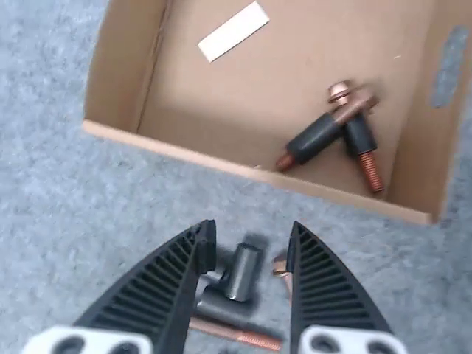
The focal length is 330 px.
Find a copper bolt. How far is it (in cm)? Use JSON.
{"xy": [236, 335], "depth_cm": 22.2}
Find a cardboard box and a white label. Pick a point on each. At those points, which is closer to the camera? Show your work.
Cardboard box: pixel (117, 82), depth ≈ 21.0 cm
White label: pixel (234, 32), depth ≈ 24.3 cm
Comparison: 21.0 < 24.3
Closer to the camera: cardboard box
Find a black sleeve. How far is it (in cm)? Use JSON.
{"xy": [243, 271], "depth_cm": 21.9}
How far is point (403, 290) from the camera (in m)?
0.222
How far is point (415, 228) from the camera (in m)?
0.223
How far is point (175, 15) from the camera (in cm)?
24.9
